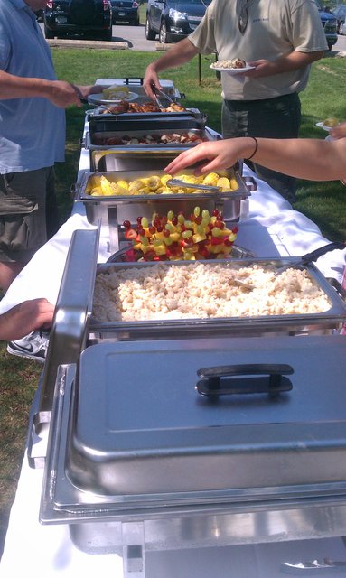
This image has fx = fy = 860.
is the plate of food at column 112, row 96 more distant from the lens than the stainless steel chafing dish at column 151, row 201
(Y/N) Y
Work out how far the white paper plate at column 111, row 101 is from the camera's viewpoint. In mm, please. 4390
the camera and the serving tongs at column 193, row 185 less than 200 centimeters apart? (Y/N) N
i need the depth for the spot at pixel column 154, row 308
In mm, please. 2217
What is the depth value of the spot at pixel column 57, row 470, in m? 1.702
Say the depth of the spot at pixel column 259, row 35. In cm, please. 411.9
